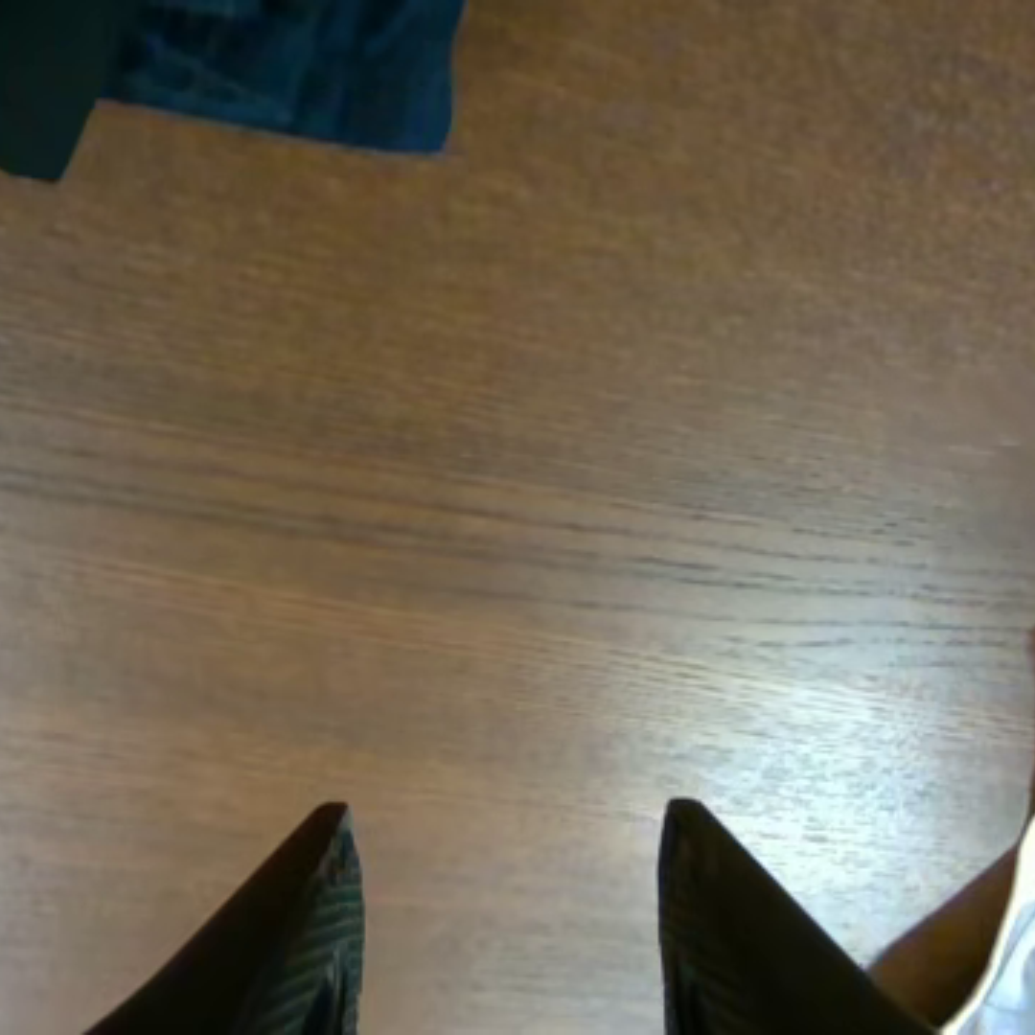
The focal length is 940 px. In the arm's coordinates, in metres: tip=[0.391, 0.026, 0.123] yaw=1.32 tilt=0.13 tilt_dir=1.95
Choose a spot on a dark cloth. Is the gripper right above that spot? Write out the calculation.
Dark cloth: at (27, 70)
Where the gripper would land: (454, 453)
Gap right in the image ≈ -0.066 m
Gap up in the image ≈ 0.078 m
Image right, in the arm's axes = (cos(yaw), sin(yaw)) = (cos(1.32), sin(1.32)) = (0.248, 0.969)
Image up, in the arm's axes = (-sin(yaw), cos(yaw)) = (-0.969, 0.248)
Move = gap right × image right + gap up × image up = -0.066 × (0.248, 0.969) + 0.078 × (-0.969, 0.248) = (-0.092, -0.045) m
New position = tip + move = (0.391, 0.026) + (-0.092, -0.045) = (0.299, -0.019) m
Distance to move = √((-0.092)² + (-0.045)²) = 0.102 m
Lined up (within 0.02 m)? 0.102 ≥ 0.02, so no
